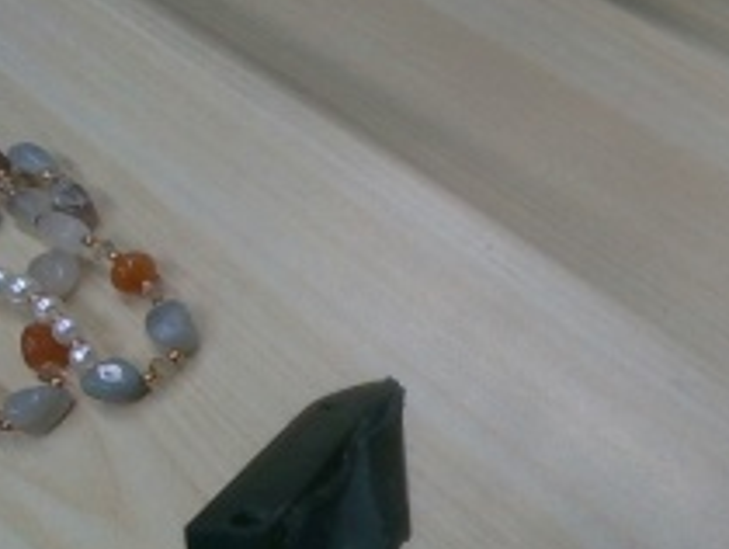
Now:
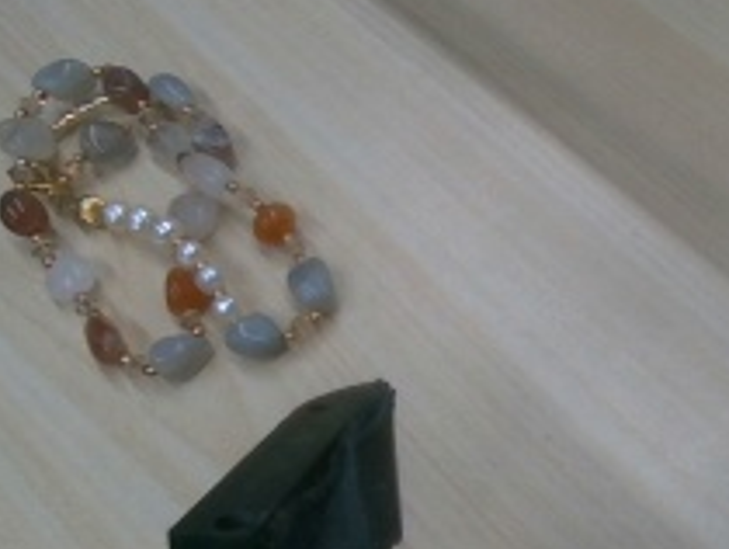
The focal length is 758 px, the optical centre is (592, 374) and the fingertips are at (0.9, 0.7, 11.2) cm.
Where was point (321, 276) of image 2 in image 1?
[178, 316]
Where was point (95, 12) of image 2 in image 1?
out of view
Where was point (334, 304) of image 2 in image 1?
[196, 342]
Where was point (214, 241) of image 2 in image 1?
[77, 296]
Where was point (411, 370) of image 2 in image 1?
[274, 398]
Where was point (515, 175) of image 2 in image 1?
[373, 205]
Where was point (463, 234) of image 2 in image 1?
[323, 265]
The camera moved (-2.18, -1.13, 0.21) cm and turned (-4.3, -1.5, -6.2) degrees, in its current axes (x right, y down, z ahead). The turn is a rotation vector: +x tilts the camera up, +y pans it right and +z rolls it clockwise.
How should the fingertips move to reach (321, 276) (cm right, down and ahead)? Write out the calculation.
Same point in image 1: (178, 316)
Lens distortion: small
Corrected for the turn = (178, 316) rotated by (4.3, 1.5, 6.2) degrees = (211, 216)
Parallax in x = 211 - 321 = -110 px
Pixels from centre = 211 - 592 = -381 px
Depth = (focal length * move right - pixels from centre * move ahead) / parallax = (758 * (-2.18) - (-381) * 0.21) / (-110) = (-1652.44 - (-80.01)) / (-110) = -1572.43 / (-110) = 14.3 cm
Right of the camera = (x - centre x) * depth / focal length = (321 - 592) * 14.3 / 758 = -5.1 cm
Down from the camera = (y - centre y) * depth / focal length = (276 - 374) * 14.3 / 758 = -1.8 cm
From the fingertips = (right, down, depth) - fingertips = (-5.1, -1.8, 14.3) - (0.9, 0.7, 11.2) = (-6.0, -2.5, 3.1) cm
Between the fingers? no
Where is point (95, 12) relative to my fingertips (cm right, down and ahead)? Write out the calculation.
Same point in image 1: out of view, so can't triangulate
Estimated depth ≈ 17.3 cm
Right of the camera ≈ -11.5 cm
Down from the camera ≈ -8.4 cm
From the fingertips = (right, down, depth) - fingertips = (-11.5, -8.4, 17.3) - (0.9, 0.7, 11.2) = (-12.4, -9.1, 6.1) cm
Between the fingers? no
